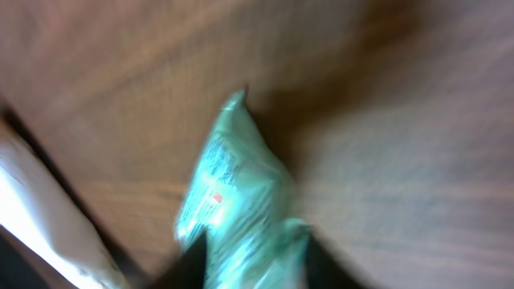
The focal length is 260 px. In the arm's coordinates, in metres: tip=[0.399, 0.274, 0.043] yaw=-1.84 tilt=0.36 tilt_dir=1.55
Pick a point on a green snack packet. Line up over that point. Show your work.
Green snack packet: at (234, 205)
Where the gripper would land: (261, 223)
Offset right in the image ≈ -0.011 m
Offset up in the image ≈ 0.005 m
Image right, in the arm's axes = (cos(yaw), sin(yaw)) = (cos(-1.84), sin(-1.84)) = (-0.266, -0.964)
Image up, in the arm's axes = (-sin(yaw), cos(yaw)) = (0.964, -0.266)
Move = offset right × image right + offset up × image up = -0.011 × (-0.266, -0.964) + 0.005 × (0.964, -0.266) = (0.008, 0.009) m
New position = tip + move = (0.399, 0.274) + (0.008, 0.009) = (0.407, 0.283) m
Length of the move = √(0.008² + 0.009²) = 0.012 m
Lined up already (within 0.02 m)? 0.012 < 0.02, so yes
